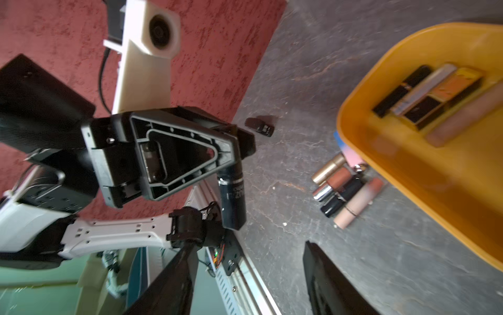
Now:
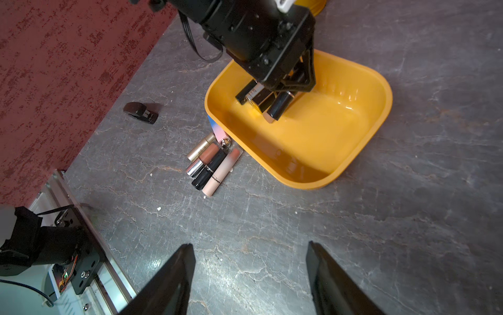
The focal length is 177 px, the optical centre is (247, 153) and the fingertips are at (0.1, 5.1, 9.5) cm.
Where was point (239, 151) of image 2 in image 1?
[382, 182]
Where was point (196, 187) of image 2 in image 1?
[325, 213]
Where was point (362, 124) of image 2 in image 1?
out of view
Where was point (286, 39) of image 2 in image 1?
out of view
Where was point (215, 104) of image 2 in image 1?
[348, 124]
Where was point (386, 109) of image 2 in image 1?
out of view
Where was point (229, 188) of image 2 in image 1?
[368, 224]
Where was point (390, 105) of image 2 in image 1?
out of view
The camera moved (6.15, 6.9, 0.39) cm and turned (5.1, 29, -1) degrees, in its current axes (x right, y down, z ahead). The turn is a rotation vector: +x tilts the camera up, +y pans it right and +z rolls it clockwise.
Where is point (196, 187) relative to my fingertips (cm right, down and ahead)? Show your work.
In image 1: (325, 213)
Lens distortion: small
Without the rotation = (325, 213) rotated by (-5.1, -29, 1) degrees = (231, 226)
Parallax in y = 226 - 187 = 39 px
Pixels from centre = 226 - 153 = 73 px
Depth = (focal length * move down - pixels from centre * move ahead) / parallax = (177 * 6.9 - 73 * 0.39) / 39 = (1221.3 - 28.47) / 39 = 1192.83 / 39 = 30.6 cm
Right of the camera ~ -8.9 cm
Down from the camera ~ 5.3 cm
Offset = (right, down, depth) - fingertips = (-8.9, 5.3, 30.6) - (0.1, 5.1, 9.5) = (-9.0, 0.2, 21.1) cm
Would closing now pinch that exact spot? no
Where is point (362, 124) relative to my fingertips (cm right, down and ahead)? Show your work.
In image 1: out of view, so can't triangulate
Depth by eye ~ 24.9 cm
Right of the camera ~ 16.2 cm
Down from the camera ~ -3.9 cm
Offset = (right, down, depth) - fingertips = (16.2, -3.9, 24.9) - (0.1, 5.1, 9.5) = (16.1, -9.0, 15.4) cm
Would closing now pinch that exact spot? no
